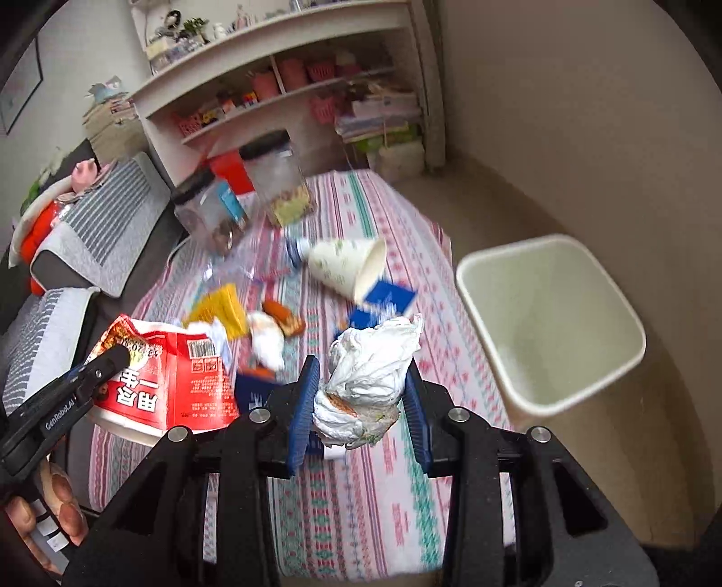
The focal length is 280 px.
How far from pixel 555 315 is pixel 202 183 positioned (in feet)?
2.15

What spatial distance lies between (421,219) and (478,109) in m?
0.66

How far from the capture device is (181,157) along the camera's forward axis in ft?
2.81

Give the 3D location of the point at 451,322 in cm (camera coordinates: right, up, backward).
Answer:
(9.8, -3.1, -29.5)

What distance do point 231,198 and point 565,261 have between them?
0.59 meters

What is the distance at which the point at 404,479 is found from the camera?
0.660ft

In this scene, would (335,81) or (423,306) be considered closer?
(423,306)

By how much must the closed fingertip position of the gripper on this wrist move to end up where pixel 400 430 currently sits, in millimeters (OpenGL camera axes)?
(35, -88, -103)

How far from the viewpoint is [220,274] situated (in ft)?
1.49

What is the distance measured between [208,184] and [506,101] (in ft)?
2.66

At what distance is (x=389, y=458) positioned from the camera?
217mm

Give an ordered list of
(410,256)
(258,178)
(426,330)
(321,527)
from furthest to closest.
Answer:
(258,178) > (410,256) > (426,330) > (321,527)

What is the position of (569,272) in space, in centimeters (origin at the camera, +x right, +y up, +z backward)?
(32.7, 3.5, -34.8)

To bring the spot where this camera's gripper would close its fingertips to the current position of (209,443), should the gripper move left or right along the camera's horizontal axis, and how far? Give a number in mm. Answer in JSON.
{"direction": "left", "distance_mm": 48}

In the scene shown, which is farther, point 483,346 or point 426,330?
point 426,330

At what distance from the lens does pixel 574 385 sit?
36.0 cm

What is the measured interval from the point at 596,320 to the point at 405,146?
0.89m

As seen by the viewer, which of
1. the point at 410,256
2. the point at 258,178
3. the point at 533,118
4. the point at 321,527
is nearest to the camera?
the point at 321,527

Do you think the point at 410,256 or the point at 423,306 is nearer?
the point at 423,306

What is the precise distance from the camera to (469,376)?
0.821 feet

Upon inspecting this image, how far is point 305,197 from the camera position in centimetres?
48.7

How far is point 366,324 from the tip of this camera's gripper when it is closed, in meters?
0.17

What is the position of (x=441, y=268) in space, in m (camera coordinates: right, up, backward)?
(0.104, 0.034, -0.351)

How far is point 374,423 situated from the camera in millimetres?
101

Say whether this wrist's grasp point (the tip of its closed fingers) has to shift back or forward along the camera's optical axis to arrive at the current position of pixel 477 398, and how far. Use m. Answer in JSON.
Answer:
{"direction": "forward", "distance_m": 0.105}

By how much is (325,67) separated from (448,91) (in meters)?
0.51

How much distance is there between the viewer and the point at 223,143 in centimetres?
106.8
